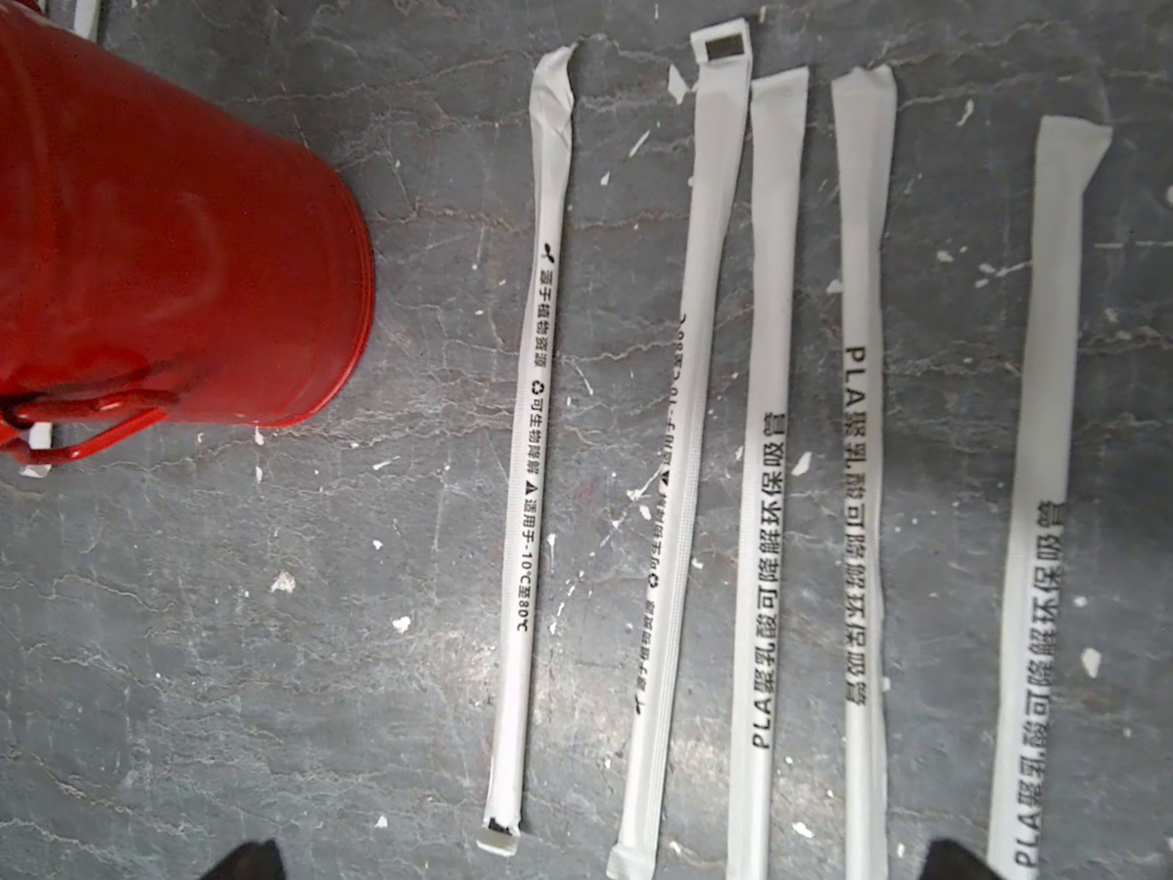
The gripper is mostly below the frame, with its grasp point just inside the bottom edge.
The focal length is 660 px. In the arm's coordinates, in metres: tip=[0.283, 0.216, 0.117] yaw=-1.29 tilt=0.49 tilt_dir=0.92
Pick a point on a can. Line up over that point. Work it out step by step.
Can: pixel (114, 246)
Where the gripper would land: (723, 652)
Error right in the image: about -0.119 m
Error up in the image: about 0.097 m
Image right, in the arm's axes = (cos(yaw), sin(yaw)) = (cos(-1.29), sin(-1.29)) = (0.277, -0.961)
Image up, in the arm's axes = (-sin(yaw), cos(yaw)) = (0.961, 0.277)
Move = error right * image right + error up * image up = -0.119 * (0.277, -0.961) + 0.097 * (0.961, 0.277) = (0.060, 0.141) m
Goal = tip + move = (0.283, 0.216) + (0.060, 0.141) = (0.343, 0.357) m
Length of the move = sqrt(0.060^2 + 0.141^2) = 0.153 m
Lined up before moving (within 0.02 m)? 0.153 >= 0.02, so no
